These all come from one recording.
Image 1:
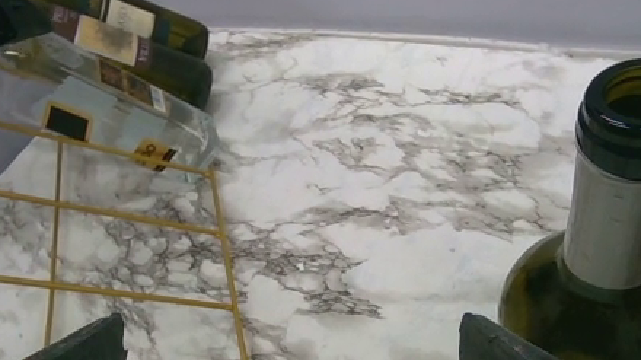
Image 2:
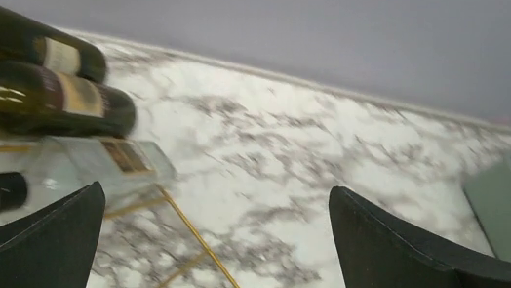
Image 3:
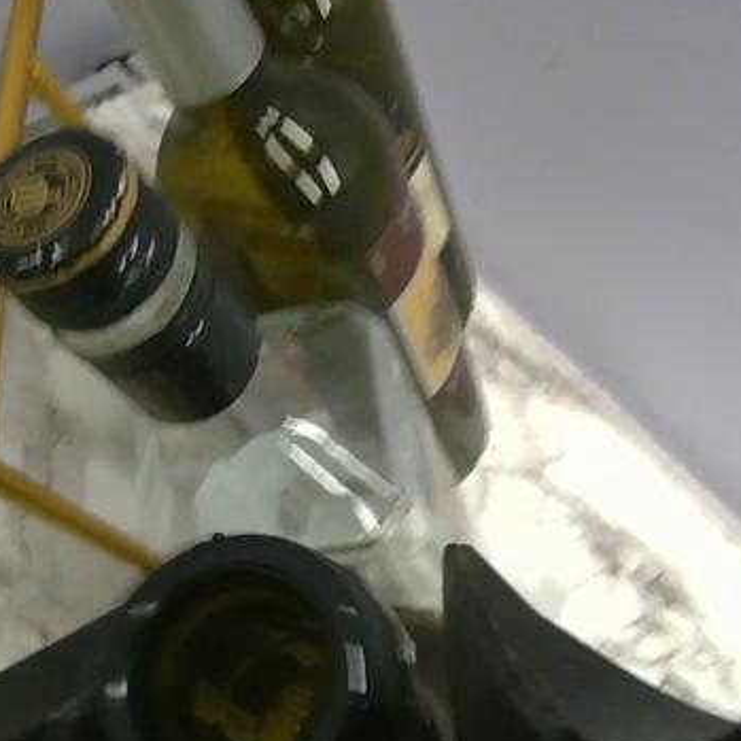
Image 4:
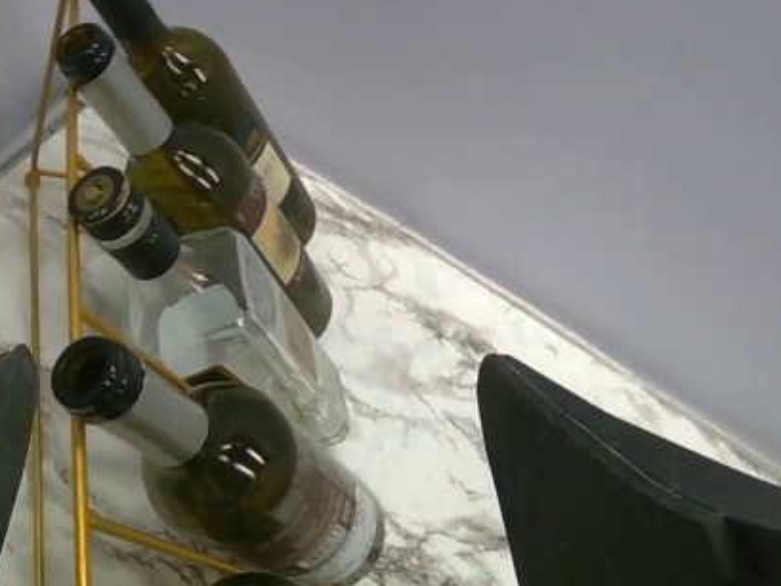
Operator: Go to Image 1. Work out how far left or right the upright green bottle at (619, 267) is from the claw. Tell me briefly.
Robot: Roughly 3.9 inches to the right.
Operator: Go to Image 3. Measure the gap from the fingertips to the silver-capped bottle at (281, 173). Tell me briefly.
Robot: The gap is 4.6 inches.
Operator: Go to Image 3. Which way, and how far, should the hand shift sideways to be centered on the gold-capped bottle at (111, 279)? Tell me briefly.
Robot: Close to 1.3 inches to the left.
